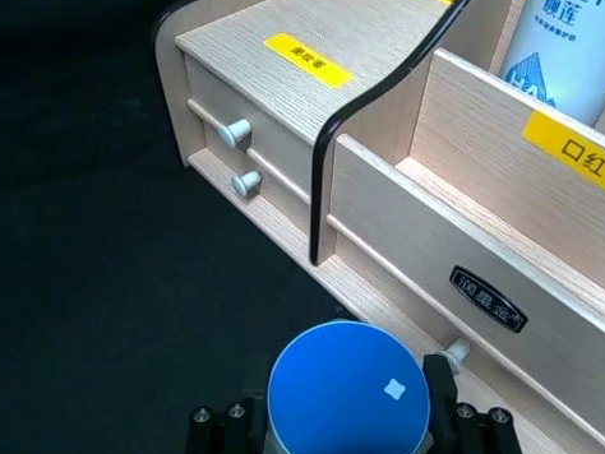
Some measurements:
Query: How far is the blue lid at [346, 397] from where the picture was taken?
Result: I'd say 16.4 cm.
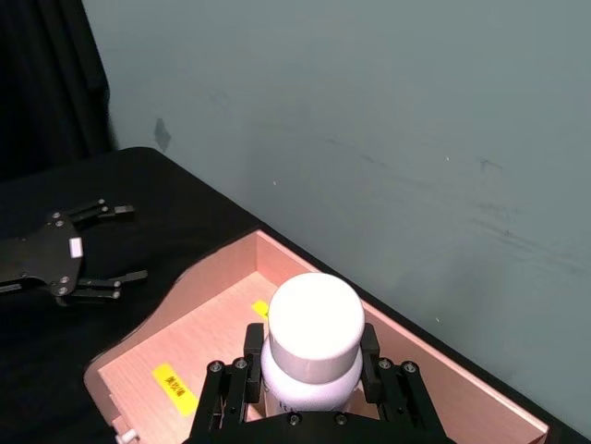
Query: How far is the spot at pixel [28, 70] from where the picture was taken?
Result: I'd say 78.0 cm.
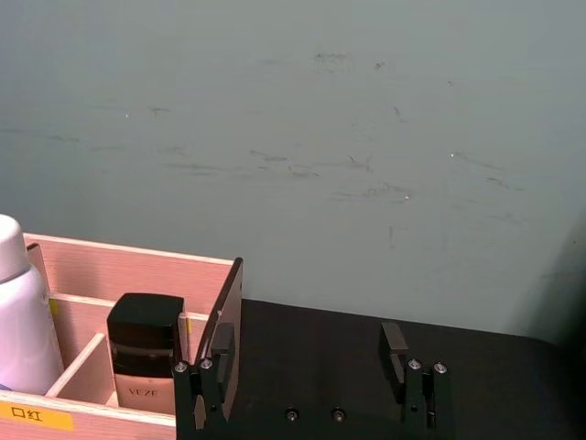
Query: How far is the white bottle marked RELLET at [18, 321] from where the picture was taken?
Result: I'd say 19.1 cm.
